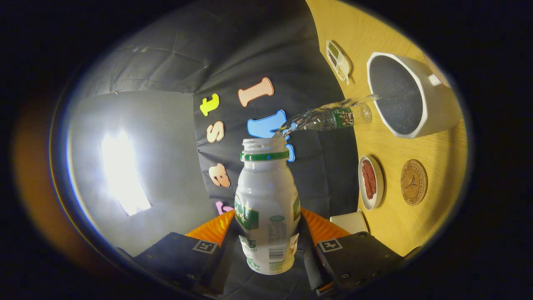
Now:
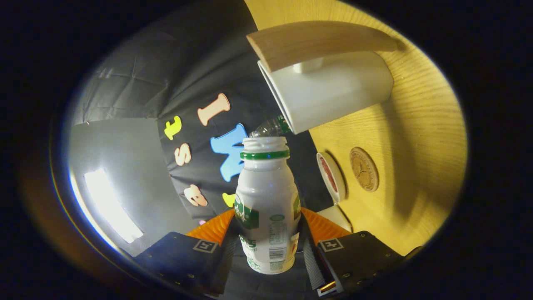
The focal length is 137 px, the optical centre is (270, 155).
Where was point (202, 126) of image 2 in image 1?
[240, 107]
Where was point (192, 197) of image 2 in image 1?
[216, 176]
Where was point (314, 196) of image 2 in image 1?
[337, 198]
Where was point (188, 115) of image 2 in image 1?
[227, 94]
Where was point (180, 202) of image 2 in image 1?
[201, 179]
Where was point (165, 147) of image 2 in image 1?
[197, 122]
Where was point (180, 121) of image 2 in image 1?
[218, 99]
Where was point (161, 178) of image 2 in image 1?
[188, 152]
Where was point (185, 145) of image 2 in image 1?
[219, 123]
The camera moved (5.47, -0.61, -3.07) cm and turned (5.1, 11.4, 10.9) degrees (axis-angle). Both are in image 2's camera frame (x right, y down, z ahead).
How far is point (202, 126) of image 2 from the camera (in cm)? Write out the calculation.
In image 1: (240, 107)
Lens distortion: too large to triangulate
Estimated depth ≈ 90.5 cm
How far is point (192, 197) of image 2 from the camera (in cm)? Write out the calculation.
In image 1: (216, 176)
Lens distortion: too large to triangulate
Estimated depth ≈ 105.5 cm
